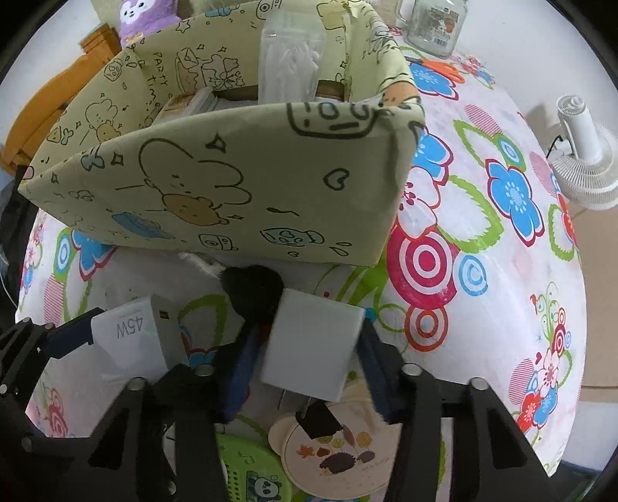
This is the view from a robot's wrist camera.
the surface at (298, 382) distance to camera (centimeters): 9.8
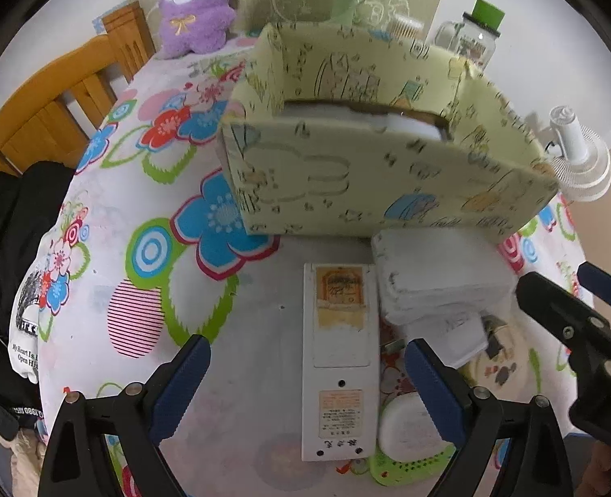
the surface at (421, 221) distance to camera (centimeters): 14.0
